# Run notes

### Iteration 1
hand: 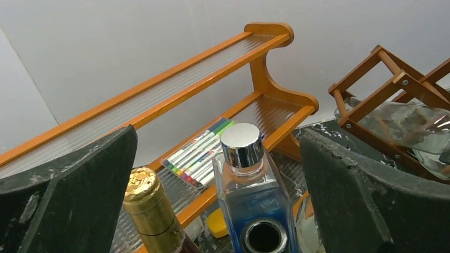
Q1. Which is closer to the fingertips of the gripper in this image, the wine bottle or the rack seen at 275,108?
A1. the wine bottle


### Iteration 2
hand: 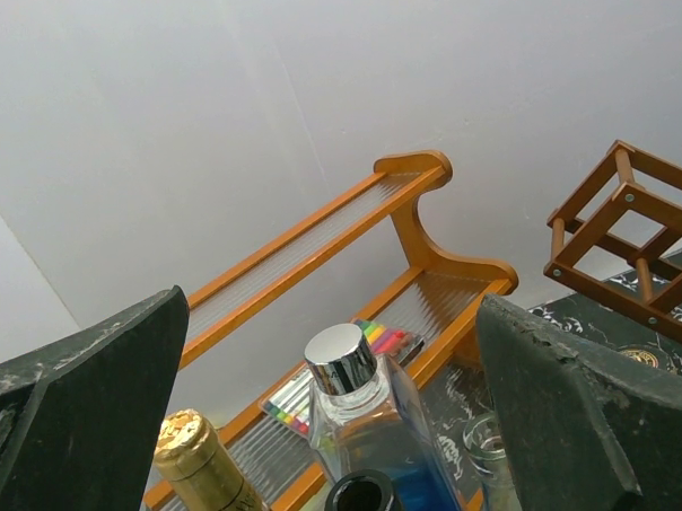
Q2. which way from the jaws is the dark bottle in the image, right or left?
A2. right

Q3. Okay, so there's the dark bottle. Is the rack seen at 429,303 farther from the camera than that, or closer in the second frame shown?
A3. farther

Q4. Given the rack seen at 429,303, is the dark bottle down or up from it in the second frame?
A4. down

